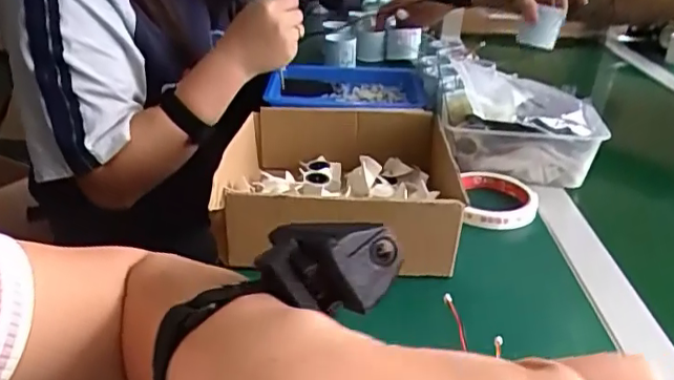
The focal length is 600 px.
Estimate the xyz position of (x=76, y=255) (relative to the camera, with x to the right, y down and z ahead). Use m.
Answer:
(-0.140, 0.035, 0.322)

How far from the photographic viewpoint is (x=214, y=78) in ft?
2.207

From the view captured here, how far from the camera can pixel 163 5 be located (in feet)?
2.266

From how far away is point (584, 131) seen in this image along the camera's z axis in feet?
2.008

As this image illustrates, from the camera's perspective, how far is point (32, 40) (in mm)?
618

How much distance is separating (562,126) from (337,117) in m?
0.227

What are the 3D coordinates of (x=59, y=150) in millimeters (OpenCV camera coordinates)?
(-293, -42, 634)

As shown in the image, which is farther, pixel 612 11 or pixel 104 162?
pixel 612 11

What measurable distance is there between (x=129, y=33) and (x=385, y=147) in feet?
1.010

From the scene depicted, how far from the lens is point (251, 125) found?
619mm

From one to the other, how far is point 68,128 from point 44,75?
0.197 feet

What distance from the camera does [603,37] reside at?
128.3 centimetres

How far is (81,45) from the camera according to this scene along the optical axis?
62.5 centimetres

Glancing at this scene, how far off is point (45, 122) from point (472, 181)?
45.7cm

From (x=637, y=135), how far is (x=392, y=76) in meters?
0.710

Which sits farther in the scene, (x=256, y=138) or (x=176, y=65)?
(x=176, y=65)

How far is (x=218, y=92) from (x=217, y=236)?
10.30 inches

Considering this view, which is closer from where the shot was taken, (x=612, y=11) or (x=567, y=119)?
(x=567, y=119)

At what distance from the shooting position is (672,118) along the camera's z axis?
128.7cm

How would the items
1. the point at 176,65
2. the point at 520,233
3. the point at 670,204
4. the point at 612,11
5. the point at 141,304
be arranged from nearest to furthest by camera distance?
the point at 141,304, the point at 520,233, the point at 176,65, the point at 612,11, the point at 670,204

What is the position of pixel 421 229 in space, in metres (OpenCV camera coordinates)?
(0.062, 0.029, 0.443)

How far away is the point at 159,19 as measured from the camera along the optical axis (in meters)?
0.690

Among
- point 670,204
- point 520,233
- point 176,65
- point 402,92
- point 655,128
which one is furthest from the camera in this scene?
point 655,128
